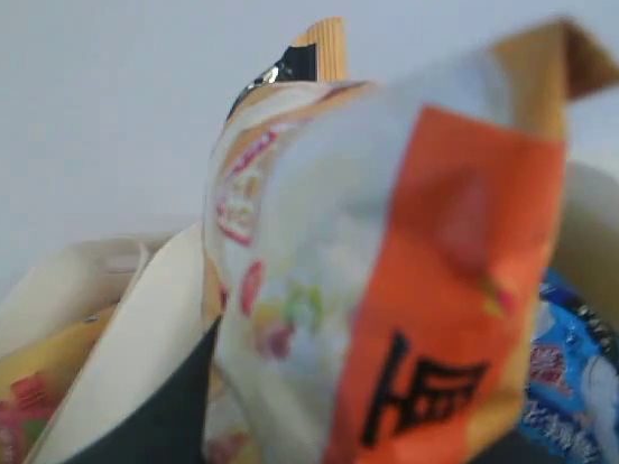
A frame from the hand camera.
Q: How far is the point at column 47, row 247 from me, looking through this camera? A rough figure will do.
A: 23 inches
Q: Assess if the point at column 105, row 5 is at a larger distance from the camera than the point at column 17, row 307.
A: no
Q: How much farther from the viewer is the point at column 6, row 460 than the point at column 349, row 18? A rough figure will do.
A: 3 inches
